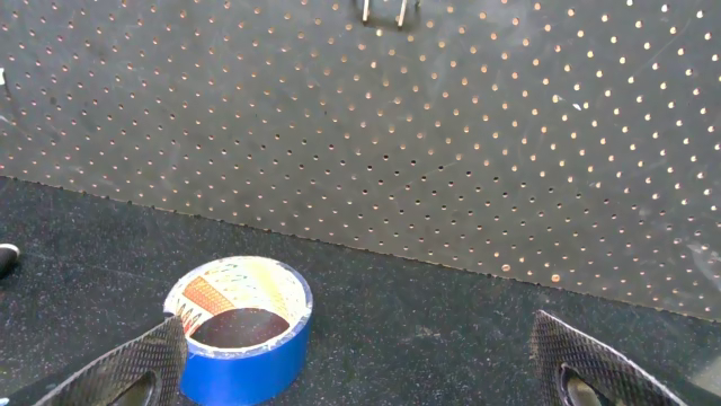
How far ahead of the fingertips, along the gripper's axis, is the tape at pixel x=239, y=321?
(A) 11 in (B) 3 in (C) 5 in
(C)

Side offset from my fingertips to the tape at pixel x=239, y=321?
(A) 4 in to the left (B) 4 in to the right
(A)

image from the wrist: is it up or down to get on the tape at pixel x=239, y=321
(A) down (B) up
(A)

